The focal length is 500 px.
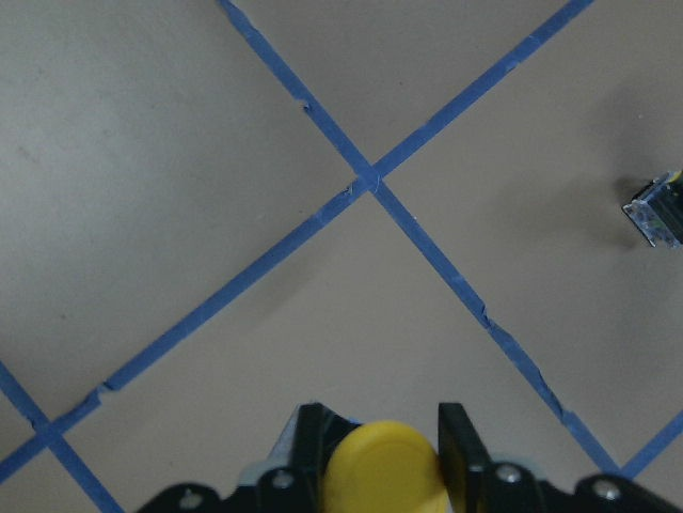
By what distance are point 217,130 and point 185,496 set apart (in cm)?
23.4

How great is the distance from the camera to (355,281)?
29.7cm

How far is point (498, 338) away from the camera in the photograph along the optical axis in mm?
299

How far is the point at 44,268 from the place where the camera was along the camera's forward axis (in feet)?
0.95

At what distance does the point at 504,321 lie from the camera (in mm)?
299

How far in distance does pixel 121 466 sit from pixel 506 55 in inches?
13.24

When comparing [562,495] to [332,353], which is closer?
[562,495]

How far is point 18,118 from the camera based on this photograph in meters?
0.29

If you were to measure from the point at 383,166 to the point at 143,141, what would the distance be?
0.14 metres

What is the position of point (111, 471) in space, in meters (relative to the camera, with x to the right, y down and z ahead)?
(-0.134, 0.124, 0.286)

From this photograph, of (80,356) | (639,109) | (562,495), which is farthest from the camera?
(639,109)

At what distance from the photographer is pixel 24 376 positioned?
11.26 inches

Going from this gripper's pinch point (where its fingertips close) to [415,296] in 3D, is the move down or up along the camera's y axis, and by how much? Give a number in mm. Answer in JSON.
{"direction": "up", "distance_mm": 34}

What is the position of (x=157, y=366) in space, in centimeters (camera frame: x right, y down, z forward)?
(-10.9, 6.4, 28.9)

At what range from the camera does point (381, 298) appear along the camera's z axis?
0.974 ft

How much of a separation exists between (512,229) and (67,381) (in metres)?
0.28

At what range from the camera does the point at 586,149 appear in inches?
12.05

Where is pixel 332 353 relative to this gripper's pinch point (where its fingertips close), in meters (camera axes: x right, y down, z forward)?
(-0.018, 0.000, 0.134)

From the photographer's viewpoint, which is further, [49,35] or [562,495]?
[49,35]

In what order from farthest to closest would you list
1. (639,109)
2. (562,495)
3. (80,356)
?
(639,109) → (80,356) → (562,495)

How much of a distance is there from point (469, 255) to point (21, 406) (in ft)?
0.91

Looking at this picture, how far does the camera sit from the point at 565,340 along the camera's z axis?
0.30m

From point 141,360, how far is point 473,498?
227mm

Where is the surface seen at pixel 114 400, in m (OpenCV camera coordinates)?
(-0.133, 0.083, 0.288)

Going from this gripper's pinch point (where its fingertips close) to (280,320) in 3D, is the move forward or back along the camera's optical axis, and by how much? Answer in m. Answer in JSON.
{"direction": "forward", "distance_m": 0.134}

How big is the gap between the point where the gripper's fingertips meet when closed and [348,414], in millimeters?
138

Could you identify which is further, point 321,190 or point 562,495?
point 321,190
